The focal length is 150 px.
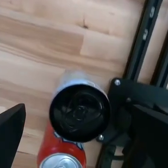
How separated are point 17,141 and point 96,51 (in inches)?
8.70

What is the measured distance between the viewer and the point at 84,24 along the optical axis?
26.7 centimetres

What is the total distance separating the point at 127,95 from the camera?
0.896 ft

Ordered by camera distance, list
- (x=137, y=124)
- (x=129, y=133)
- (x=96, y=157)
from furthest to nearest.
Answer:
(x=96, y=157) → (x=129, y=133) → (x=137, y=124)

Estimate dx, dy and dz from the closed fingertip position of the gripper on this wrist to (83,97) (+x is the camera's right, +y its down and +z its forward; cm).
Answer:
(0.1, -0.7, 2.2)

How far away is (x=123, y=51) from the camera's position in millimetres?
284

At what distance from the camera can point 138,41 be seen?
0.271 m

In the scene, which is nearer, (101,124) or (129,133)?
(101,124)

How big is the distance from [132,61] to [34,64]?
174mm

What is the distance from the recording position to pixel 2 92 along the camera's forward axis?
0.272 m

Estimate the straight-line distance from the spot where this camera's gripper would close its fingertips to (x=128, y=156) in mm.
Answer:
103

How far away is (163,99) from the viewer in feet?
0.926

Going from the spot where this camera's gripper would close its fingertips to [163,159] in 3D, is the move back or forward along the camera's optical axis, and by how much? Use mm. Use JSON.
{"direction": "back", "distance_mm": 26}

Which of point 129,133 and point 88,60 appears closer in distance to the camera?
point 129,133

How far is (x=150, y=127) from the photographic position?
0.092m

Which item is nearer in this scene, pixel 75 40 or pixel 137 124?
pixel 137 124

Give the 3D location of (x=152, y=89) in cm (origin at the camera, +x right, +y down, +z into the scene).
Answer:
(11.9, 1.0, 27.7)

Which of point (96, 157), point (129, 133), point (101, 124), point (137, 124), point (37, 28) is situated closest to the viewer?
point (137, 124)

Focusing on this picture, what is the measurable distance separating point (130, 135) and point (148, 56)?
15.1cm

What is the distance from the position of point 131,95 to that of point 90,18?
152mm

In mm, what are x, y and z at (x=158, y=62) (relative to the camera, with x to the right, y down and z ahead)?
(134, -39, 290)

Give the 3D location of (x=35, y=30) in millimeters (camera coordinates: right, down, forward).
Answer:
(-86, -94, 259)

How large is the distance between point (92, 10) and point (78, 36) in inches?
1.95

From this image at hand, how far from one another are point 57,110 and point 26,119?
7.37 inches

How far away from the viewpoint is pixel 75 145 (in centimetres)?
19.3

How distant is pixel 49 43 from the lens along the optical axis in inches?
10.48

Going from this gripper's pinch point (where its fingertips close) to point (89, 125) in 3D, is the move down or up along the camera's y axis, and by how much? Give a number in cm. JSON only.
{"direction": "down", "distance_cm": 1.9}
